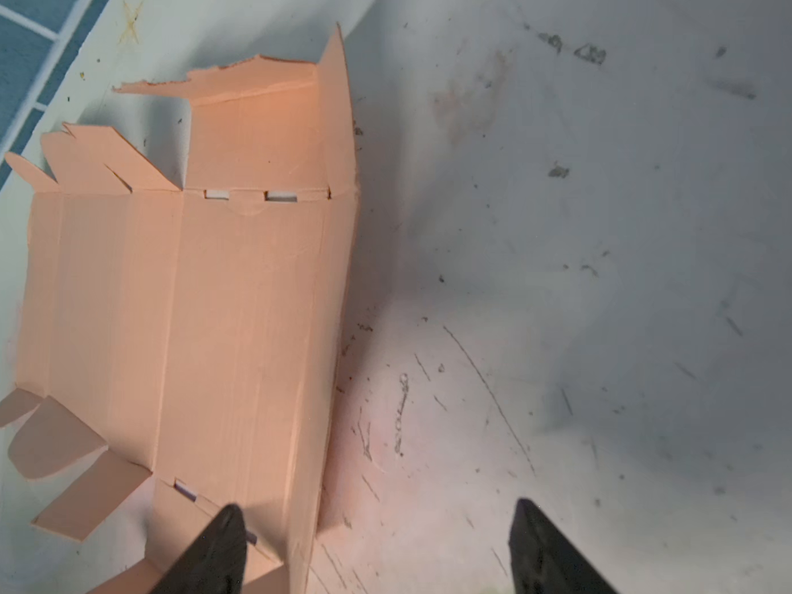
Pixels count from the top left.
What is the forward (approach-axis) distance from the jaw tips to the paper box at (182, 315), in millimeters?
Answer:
123mm
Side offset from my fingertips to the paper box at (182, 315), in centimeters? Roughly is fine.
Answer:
left 10cm
